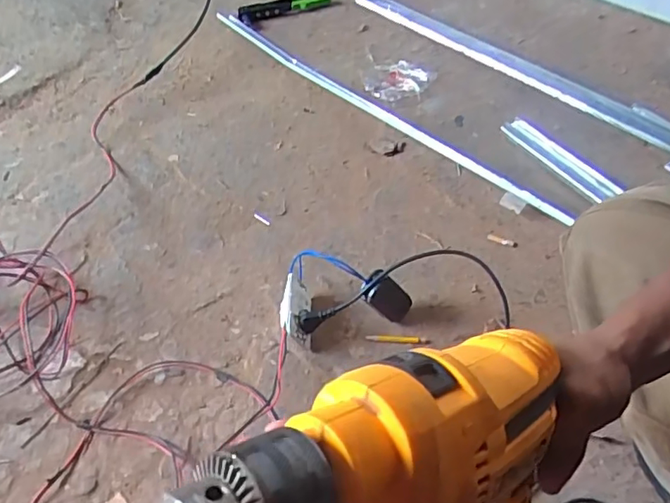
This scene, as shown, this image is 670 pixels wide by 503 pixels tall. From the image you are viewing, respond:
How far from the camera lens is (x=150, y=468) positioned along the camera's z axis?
737 mm

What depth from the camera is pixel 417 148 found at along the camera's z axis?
111.1 cm

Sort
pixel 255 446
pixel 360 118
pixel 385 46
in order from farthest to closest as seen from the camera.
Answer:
1. pixel 385 46
2. pixel 360 118
3. pixel 255 446

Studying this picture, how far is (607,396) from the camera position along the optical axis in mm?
315

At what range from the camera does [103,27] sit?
152.6 cm

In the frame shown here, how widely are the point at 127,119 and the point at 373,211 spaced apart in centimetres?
60.7

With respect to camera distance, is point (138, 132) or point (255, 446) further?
point (138, 132)

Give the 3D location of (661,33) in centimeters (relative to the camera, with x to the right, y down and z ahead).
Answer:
(81.4, -54.2, 139.0)

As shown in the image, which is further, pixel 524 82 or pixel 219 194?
pixel 524 82

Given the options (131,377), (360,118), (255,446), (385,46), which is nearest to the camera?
(255,446)

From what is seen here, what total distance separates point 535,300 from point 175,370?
1.842ft

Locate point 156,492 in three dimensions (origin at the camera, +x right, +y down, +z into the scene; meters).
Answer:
(-0.227, 0.307, 0.711)

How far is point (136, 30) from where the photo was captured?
1527 millimetres

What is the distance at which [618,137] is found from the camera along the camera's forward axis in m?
1.12

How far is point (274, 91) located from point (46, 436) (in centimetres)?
84.5

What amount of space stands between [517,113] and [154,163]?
76.5 centimetres

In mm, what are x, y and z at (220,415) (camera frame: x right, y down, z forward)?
(-159, 228, 775)

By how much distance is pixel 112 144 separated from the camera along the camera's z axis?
1181 mm

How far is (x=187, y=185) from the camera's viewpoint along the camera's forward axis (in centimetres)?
108.6

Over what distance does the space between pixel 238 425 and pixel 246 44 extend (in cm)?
96.2

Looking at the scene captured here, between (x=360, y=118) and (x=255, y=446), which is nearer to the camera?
(x=255, y=446)

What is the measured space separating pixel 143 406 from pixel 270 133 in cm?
62.9

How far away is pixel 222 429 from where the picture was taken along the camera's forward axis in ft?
2.49
